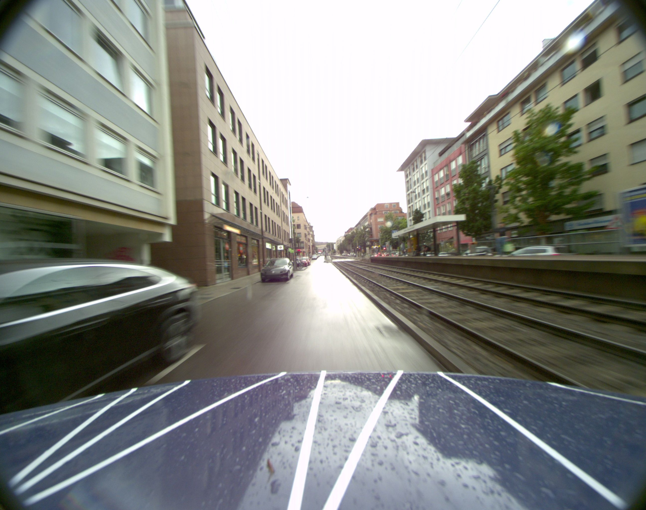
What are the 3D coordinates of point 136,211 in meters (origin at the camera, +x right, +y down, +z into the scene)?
(-6.65, -1.63, 8.05)

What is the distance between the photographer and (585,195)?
1501 centimetres

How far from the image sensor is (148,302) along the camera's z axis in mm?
3078

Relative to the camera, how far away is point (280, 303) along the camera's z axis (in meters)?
8.13

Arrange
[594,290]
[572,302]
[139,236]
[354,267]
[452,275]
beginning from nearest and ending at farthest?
[572,302]
[594,290]
[139,236]
[452,275]
[354,267]

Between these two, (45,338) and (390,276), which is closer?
(45,338)

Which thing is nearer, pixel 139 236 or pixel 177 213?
pixel 139 236

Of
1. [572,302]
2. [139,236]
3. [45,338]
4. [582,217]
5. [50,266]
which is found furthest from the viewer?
[582,217]

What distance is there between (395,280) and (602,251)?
1695 centimetres

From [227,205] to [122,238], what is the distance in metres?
7.85

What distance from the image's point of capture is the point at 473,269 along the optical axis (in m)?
12.8

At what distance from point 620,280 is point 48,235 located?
15.5 meters

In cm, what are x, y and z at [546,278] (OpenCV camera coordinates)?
(843, 78, 859)

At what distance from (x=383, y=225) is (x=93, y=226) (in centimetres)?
7478

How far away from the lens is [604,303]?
5.77 meters

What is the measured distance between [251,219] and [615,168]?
27.8 m

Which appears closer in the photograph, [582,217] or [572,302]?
[572,302]

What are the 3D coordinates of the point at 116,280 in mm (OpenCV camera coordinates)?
(-2566, 280, 2794)

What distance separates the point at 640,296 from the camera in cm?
608

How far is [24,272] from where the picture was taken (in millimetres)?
5450

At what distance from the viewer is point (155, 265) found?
12.5 meters

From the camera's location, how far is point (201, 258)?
41.0 ft

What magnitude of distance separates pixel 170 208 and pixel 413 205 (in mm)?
49068
